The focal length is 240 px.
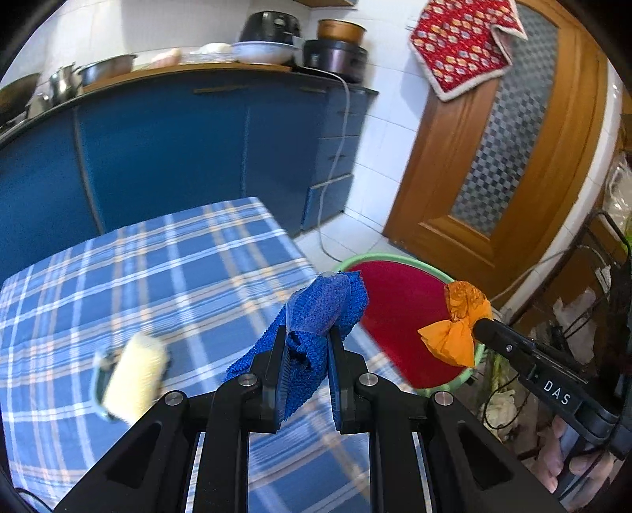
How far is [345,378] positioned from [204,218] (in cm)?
35.0

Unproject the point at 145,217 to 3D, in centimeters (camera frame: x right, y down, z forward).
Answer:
(-42.8, -13.6, 51.6)

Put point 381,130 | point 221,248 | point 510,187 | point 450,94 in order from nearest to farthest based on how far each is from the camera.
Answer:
1. point 221,248
2. point 450,94
3. point 510,187
4. point 381,130

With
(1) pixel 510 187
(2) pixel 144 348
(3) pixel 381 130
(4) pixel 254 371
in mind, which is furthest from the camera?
(3) pixel 381 130

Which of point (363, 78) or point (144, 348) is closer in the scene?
point (144, 348)

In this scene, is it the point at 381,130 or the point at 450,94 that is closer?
the point at 450,94

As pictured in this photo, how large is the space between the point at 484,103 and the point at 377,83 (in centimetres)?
54.9

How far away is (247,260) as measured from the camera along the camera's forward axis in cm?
29.9

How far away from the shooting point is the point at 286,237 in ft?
1.125

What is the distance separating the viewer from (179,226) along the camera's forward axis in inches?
12.95

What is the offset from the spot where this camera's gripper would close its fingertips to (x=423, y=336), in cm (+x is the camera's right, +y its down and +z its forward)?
(8.3, 1.4, 3.1)

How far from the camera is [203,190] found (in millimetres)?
632

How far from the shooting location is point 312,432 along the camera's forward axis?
167mm

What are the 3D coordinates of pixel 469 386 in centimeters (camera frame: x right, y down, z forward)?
(56.0, 40.8, 65.2)

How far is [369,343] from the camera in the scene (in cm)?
23.7

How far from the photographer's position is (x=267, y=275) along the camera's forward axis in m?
0.286

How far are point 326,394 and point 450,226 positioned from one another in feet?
3.796

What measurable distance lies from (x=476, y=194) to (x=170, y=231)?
47.08 inches

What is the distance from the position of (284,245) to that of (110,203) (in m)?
0.455

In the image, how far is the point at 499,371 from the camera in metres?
0.467

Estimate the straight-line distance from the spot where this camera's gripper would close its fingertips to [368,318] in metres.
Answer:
0.377

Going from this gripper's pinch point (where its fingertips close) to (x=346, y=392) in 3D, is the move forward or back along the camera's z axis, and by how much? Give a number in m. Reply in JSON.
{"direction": "back", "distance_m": 0.064}

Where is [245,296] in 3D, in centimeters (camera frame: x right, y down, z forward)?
(-7.1, 2.8, 25.9)

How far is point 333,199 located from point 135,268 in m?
1.153

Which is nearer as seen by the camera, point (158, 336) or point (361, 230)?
point (158, 336)

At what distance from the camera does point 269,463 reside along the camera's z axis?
0.143m

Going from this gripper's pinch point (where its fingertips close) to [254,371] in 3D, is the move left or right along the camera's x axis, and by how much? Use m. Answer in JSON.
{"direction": "left", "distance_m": 0.019}
